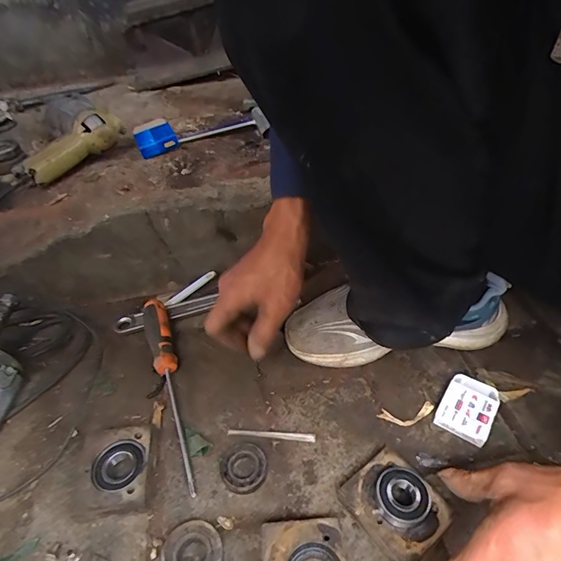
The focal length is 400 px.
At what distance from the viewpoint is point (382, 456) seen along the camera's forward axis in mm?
382

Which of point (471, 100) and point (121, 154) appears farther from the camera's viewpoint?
point (121, 154)

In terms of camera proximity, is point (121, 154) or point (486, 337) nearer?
point (486, 337)

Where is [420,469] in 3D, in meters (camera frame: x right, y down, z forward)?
(0.137, 0.186, 0.395)

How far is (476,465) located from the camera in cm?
39.9

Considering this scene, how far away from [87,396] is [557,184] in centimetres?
50.8

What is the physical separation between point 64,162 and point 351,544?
1.864ft

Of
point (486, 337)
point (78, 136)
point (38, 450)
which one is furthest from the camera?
point (78, 136)

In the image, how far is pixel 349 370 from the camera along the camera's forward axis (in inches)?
19.16

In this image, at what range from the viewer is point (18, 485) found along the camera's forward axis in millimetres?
412

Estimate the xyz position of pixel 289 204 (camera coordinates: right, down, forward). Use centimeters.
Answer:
(0.9, -7.6, 40.0)

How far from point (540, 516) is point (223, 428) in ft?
0.964

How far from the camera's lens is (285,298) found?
15.57 inches

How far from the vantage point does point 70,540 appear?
37.0 centimetres

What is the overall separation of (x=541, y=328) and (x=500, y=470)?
29.4cm

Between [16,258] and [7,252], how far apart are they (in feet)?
0.038

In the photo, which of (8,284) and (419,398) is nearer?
(419,398)

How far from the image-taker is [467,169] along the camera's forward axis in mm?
223

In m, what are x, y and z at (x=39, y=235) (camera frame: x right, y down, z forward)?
(-0.319, -0.060, 0.533)

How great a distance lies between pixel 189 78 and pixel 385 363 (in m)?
0.672

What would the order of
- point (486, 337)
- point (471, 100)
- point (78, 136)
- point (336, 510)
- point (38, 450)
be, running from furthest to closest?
point (78, 136) > point (486, 337) > point (38, 450) > point (336, 510) > point (471, 100)

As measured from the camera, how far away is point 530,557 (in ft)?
0.817

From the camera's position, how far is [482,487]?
0.307 m
